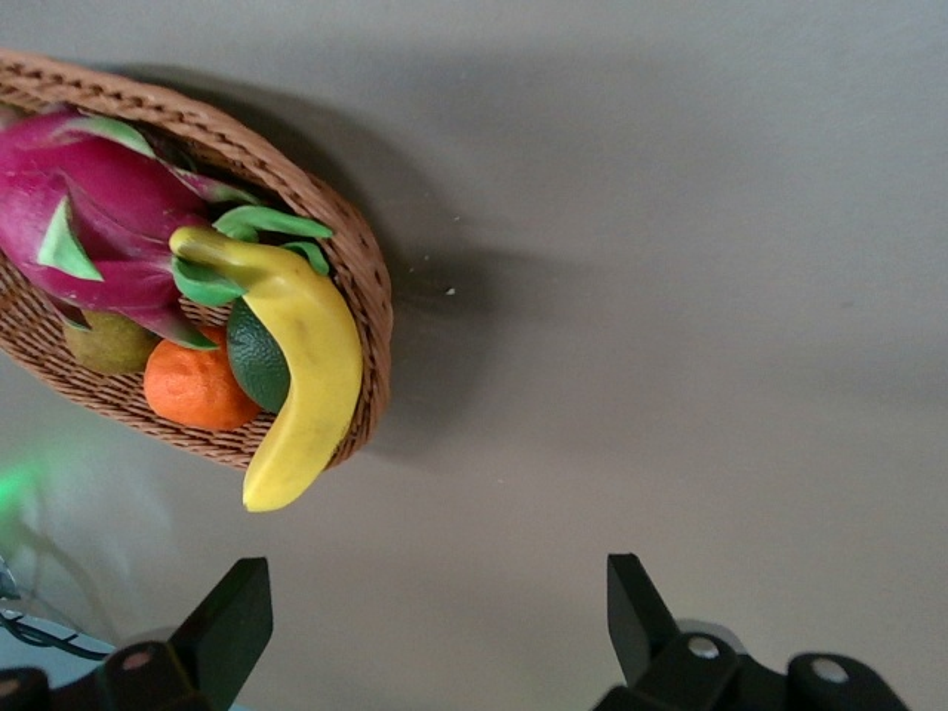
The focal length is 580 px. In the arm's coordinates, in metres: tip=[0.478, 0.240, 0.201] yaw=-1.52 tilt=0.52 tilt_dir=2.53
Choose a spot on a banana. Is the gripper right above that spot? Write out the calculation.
Banana: pixel (298, 302)
Going straight down, the gripper lands at: (570, 296)
Error right in the image ≈ -0.107 m
Error up in the image ≈ 0.026 m
Image right, in the arm's axes = (cos(yaw), sin(yaw)) = (cos(-1.52), sin(-1.52)) = (0.051, -0.999)
Image up, in the arm's axes = (-sin(yaw), cos(yaw)) = (0.999, 0.051)
Move = error right · image right + error up · image up = -0.107 · (0.051, -0.999) + 0.026 · (0.999, 0.051) = (0.021, 0.108) m
Target = tip + move = (0.478, 0.240) + (0.021, 0.108) = (0.499, 0.348) m
Length of the move = √(0.021² + 0.108²) = 0.110 m
Lined up (within 0.02 m)? 0.110 ≥ 0.02, so no
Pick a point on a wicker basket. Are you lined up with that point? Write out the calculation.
Wicker basket: pixel (34, 82)
Going straight down, the gripper lands at: (570, 296)
Error right in the image ≈ -0.264 m
Error up in the image ≈ 0.114 m
Image right, in the arm's axes = (cos(yaw), sin(yaw)) = (cos(-1.52), sin(-1.52)) = (0.051, -0.999)
Image up, in the arm's axes = (-sin(yaw), cos(yaw)) = (0.999, 0.051)
Move = error right · image right + error up · image up = -0.264 · (0.051, -0.999) + 0.114 · (0.999, 0.051) = (0.100, 0.270) m
Target = tip + move = (0.478, 0.240) + (0.100, 0.270) = (0.578, 0.510) m
Length of the move = √(0.100² + 0.270²) = 0.288 m
Lined up (within 0.02 m)? 0.288 ≥ 0.02, so no
